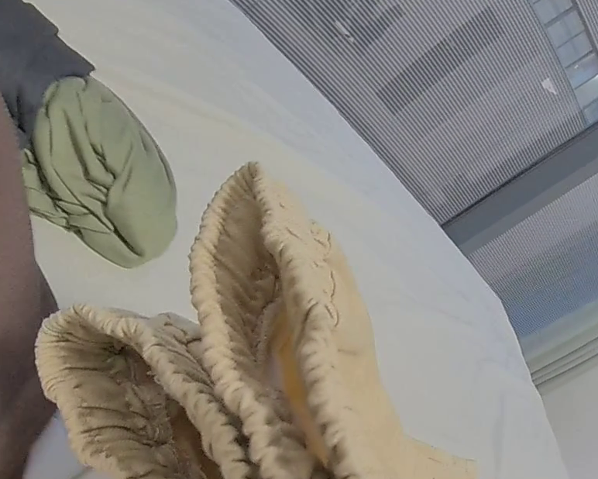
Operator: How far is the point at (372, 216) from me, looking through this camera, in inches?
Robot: 27.9 in
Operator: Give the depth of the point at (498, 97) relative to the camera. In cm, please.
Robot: 127.9 cm
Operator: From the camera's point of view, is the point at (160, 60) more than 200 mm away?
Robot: yes
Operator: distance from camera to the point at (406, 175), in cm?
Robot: 146.3 cm
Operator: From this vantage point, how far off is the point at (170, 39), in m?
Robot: 0.506 m
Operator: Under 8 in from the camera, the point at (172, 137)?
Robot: no
